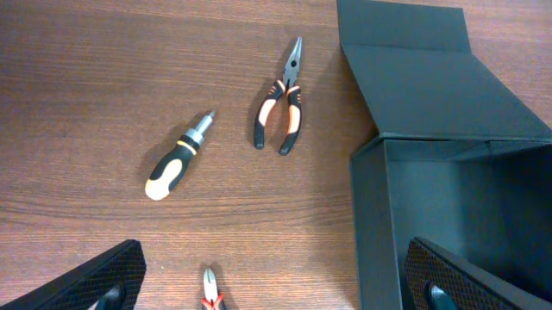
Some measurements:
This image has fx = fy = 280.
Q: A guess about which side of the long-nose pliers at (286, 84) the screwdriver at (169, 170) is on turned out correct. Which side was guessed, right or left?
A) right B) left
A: B)
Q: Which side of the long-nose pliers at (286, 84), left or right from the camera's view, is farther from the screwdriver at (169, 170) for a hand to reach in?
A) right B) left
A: A)
